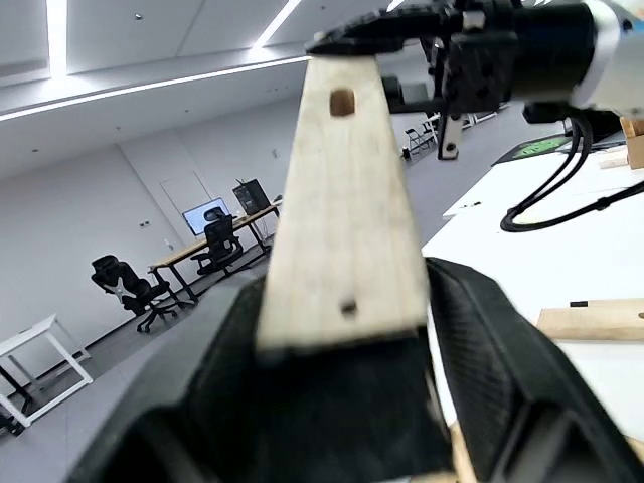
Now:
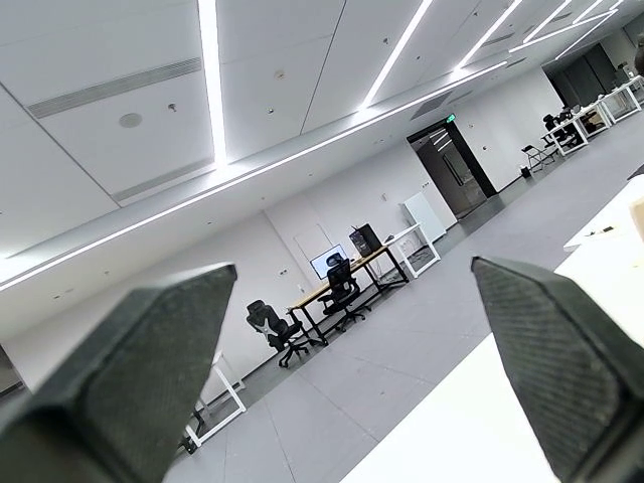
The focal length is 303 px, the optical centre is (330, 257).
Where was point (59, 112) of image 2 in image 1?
out of view
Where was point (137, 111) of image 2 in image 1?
out of view
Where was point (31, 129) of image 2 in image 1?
out of view
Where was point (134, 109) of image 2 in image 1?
out of view
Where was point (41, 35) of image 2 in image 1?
out of view
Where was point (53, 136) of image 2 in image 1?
out of view
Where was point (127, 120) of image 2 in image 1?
out of view
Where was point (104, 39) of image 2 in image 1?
out of view
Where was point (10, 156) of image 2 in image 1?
out of view
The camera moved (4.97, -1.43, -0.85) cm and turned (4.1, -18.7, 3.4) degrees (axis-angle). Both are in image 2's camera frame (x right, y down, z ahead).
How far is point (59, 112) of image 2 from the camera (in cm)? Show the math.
Match in image 1: out of view, so can't triangulate
Estimated depth: about 175.1 cm
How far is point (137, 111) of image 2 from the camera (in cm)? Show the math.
Match in image 1: out of view, so can't triangulate
Estimated depth: about 202.8 cm
